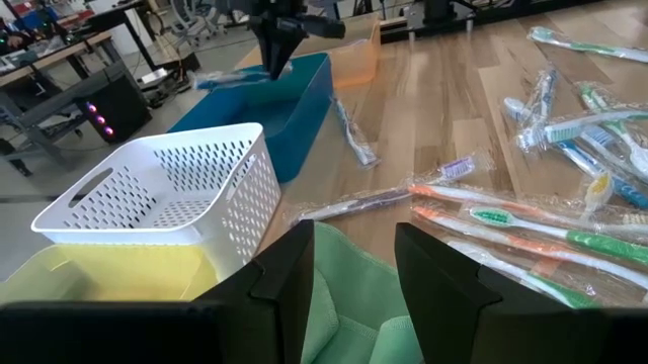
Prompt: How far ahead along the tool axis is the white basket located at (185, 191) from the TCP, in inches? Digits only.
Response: 11.4

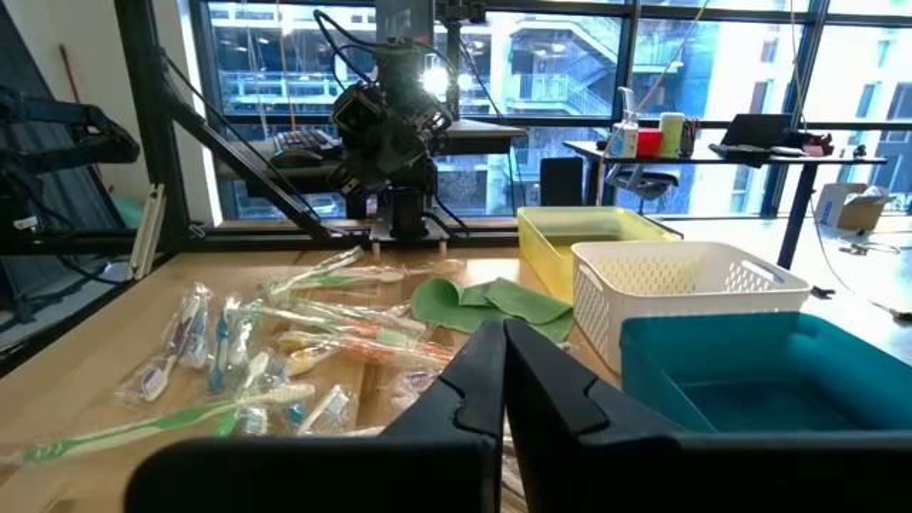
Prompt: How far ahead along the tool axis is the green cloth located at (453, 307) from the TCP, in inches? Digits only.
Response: 15.4

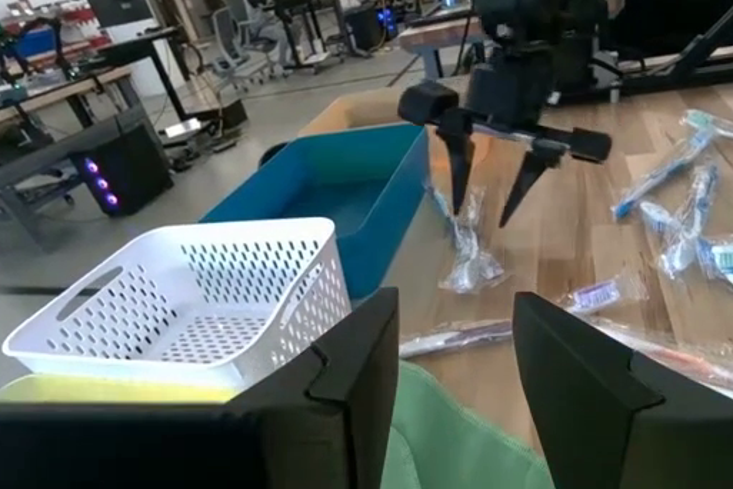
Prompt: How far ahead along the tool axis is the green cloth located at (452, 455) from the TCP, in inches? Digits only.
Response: 4.1

